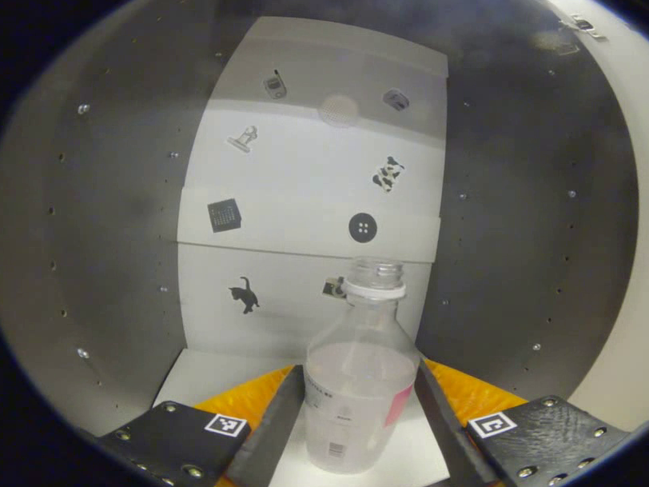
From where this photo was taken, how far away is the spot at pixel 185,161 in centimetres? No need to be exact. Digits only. 28
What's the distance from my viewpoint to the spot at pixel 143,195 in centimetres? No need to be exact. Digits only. 19
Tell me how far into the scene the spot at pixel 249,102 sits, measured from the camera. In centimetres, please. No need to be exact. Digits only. 29
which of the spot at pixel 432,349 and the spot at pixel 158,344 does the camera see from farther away spot at pixel 432,349
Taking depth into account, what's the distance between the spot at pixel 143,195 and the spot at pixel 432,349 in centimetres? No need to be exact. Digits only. 43
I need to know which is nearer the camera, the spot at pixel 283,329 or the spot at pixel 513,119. spot at pixel 513,119
